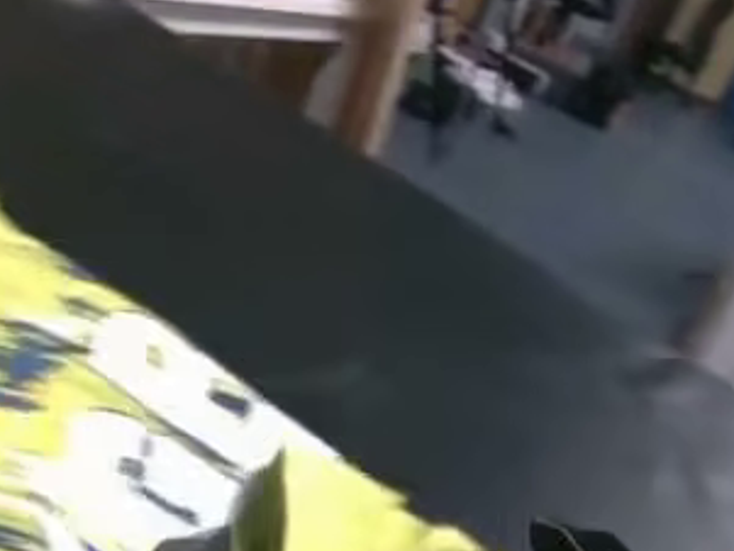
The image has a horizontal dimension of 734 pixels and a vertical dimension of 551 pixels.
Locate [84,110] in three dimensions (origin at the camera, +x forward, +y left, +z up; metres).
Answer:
(0.490, 0.170, 0.098)

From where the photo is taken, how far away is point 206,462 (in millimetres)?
281

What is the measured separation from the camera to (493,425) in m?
0.384

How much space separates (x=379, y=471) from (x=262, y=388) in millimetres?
60

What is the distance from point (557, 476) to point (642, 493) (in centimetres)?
5.0

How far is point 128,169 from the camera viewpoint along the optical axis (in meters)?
0.449

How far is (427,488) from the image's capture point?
1.065 ft

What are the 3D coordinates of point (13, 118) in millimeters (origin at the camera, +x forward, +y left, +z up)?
(447, 195, 86)

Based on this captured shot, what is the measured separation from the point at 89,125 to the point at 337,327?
0.660 feet

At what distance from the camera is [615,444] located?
414mm

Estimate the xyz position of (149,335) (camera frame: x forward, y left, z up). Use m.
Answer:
(0.328, 0.089, -0.025)

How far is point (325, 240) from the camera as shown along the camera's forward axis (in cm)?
47.6

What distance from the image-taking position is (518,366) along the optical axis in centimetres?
44.3

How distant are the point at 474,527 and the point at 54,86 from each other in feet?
1.214

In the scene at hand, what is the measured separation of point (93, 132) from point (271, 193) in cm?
10.9

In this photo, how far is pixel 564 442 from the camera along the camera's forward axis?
39.7cm

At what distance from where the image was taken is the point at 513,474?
1.171ft
